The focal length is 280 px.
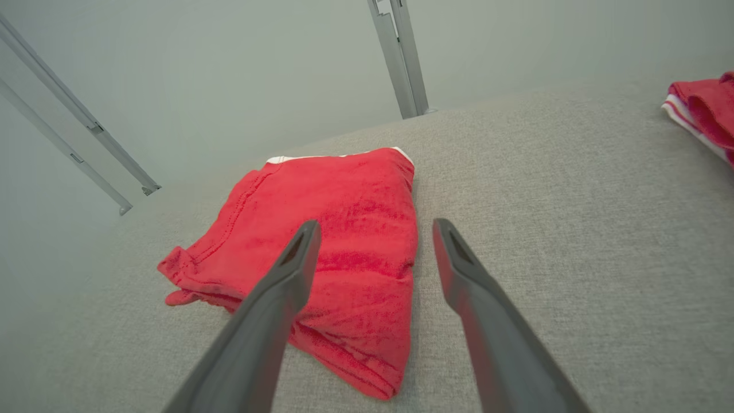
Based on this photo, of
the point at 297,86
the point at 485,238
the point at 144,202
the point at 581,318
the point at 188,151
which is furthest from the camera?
the point at 188,151

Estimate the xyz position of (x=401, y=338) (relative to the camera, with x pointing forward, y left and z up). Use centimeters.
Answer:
(14.7, -1.9, -6.9)

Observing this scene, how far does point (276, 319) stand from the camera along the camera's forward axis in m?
0.070

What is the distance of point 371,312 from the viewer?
0.483ft

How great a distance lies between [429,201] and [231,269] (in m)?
0.157

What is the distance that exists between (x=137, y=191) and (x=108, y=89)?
0.383m

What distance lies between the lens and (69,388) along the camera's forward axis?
24.1 centimetres

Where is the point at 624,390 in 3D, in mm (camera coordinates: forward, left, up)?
(118, -114, -81)

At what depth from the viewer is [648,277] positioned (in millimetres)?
144

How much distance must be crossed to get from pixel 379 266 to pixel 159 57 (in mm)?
887

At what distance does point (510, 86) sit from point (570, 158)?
1.589ft

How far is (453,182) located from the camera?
24.9 cm

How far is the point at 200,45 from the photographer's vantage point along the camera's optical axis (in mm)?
683

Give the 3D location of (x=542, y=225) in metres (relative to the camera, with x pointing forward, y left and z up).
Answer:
(0.188, -0.118, -0.013)

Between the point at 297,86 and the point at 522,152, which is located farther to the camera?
the point at 297,86

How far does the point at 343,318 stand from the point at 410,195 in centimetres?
11.3

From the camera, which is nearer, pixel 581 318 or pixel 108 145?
pixel 581 318

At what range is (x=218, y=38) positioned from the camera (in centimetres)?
66.4

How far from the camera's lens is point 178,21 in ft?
2.141

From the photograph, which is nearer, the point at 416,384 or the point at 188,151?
the point at 416,384

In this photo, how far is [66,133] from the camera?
33.16 inches

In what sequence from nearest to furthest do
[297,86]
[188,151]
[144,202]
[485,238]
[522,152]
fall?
[485,238] < [522,152] < [144,202] < [297,86] < [188,151]

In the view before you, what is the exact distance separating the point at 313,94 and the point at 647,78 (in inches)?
24.60
